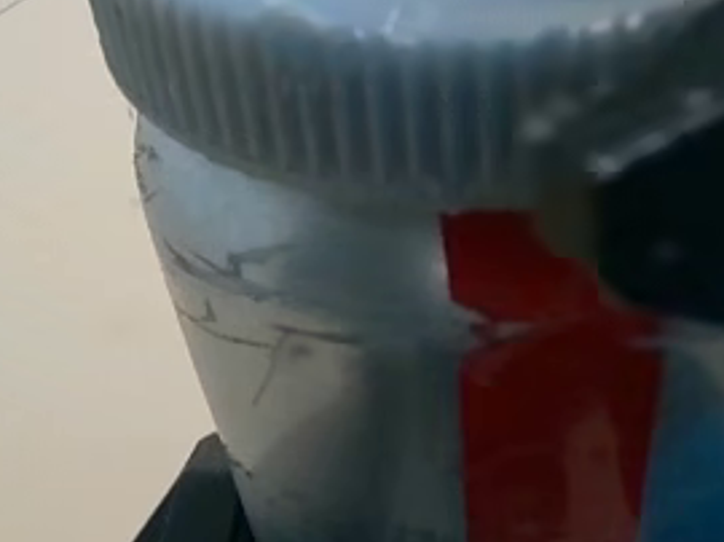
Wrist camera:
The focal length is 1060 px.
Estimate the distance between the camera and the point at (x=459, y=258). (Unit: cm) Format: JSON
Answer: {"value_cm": 6.2}
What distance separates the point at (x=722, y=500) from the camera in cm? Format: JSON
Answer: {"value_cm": 8.0}
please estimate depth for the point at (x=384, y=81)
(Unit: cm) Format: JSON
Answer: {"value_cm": 5.6}
